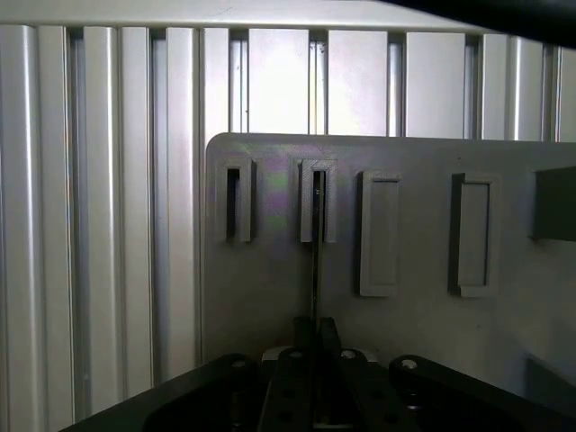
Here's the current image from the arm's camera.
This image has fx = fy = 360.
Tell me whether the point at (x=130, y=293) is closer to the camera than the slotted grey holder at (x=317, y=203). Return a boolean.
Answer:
False
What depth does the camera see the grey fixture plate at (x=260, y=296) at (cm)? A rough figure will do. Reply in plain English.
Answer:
Along the camera's viewing axis, the grey fixture plate at (x=260, y=296) is 17 cm out.
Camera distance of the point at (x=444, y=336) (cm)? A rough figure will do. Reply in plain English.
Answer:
The estimated depth of the point at (x=444, y=336) from the camera is 17 cm.
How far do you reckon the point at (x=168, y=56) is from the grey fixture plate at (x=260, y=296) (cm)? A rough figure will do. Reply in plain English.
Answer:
As the crow flies, the point at (x=168, y=56) to the grey fixture plate at (x=260, y=296) is 13 cm.
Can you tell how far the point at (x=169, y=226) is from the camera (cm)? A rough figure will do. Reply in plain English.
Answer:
The estimated depth of the point at (x=169, y=226) from the camera is 18 cm.
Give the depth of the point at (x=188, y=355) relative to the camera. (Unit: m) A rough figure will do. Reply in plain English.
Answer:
From the viewpoint of this photo, the point at (x=188, y=355) is 0.18 m away.
